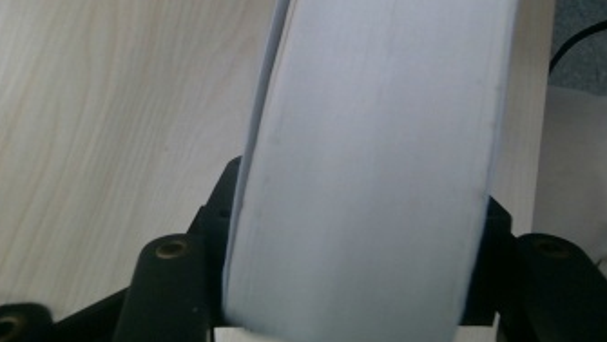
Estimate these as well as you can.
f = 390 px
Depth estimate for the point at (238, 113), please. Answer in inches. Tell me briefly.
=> From the viewpoint of this photo, the point at (238, 113) is 12.1 inches away.
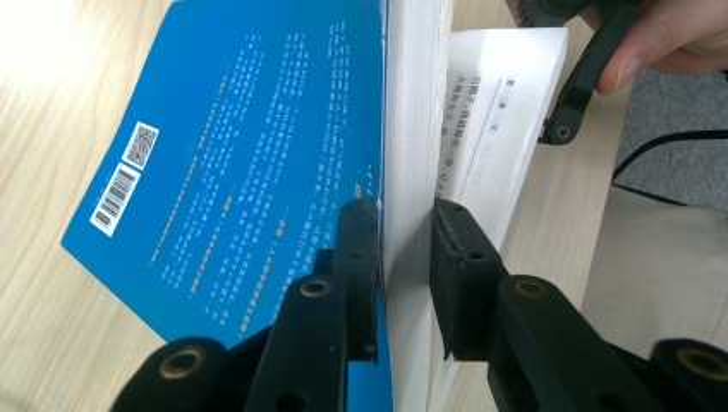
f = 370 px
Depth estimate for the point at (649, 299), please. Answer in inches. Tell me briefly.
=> From the viewpoint of this photo, the point at (649, 299) is 12.3 inches away.
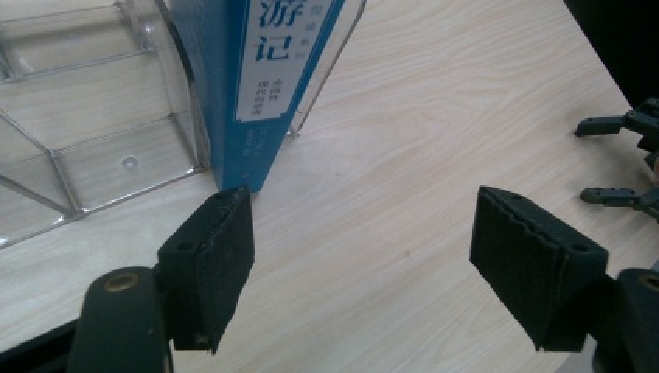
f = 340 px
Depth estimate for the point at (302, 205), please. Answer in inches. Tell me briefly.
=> From the viewpoint of this photo, the point at (302, 205) is 10.0 inches away.
